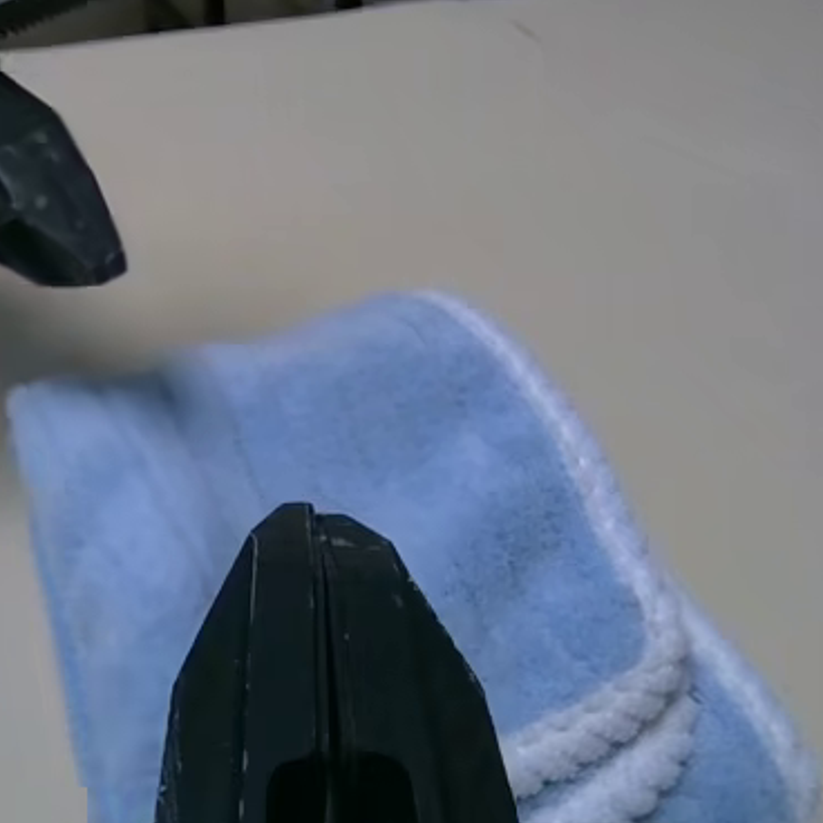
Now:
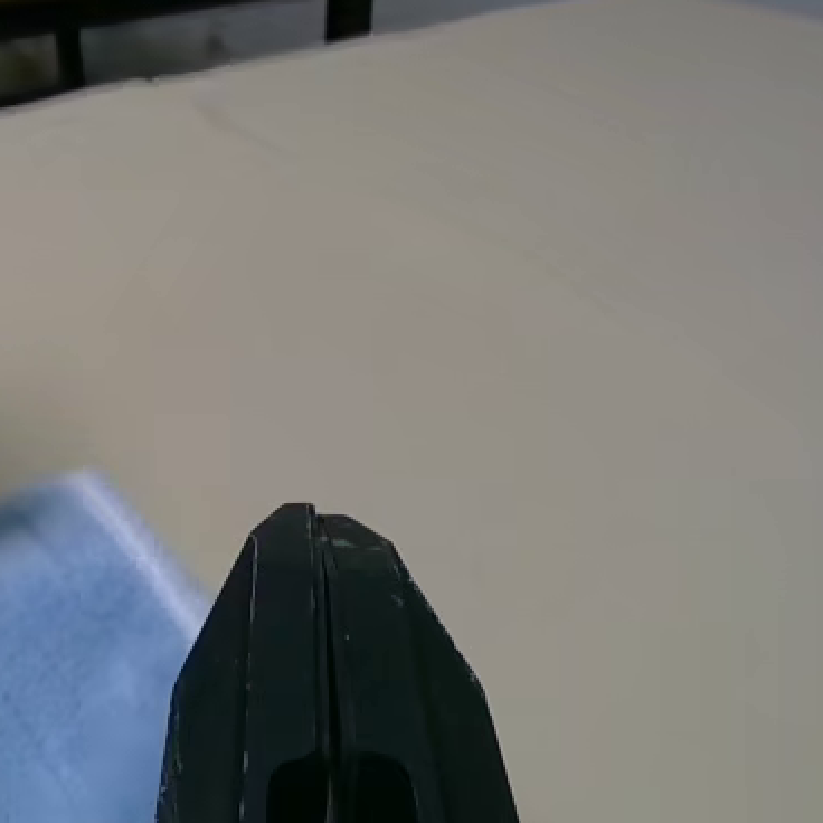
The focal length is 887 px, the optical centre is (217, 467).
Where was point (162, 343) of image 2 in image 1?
[443, 228]
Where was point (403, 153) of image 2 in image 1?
[723, 80]
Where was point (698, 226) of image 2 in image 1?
out of view
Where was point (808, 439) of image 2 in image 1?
out of view
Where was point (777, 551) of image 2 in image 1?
out of view
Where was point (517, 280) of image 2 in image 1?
out of view
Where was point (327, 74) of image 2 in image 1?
[643, 3]
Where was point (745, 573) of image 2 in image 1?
out of view
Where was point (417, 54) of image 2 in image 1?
out of view
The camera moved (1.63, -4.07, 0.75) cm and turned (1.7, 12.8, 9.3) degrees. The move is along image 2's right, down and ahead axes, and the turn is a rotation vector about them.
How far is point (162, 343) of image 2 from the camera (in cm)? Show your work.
In image 1: (443, 228)
Lens distortion: small
Corrected for the turn = (443, 228) rotated by (-1.7, -12.8, -9.3) degrees = (202, 245)
Parallax in y = 245 - 343 = -98 px
Pixels from centre = 245 - 467 = -222 px
Depth = (focal length * move down - pixels from centre * move ahead) / parallax = (887 * (-4.07) - (-222) * 0.75) / (-98) = (-3610.09 - (-166.5)) / (-98) = -3443.59 / (-98) = 35.1 cm
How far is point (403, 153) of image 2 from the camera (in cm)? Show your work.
In image 1: (723, 80)
Lens distortion: too large to triangulate
Depth ≈ 48.9 cm
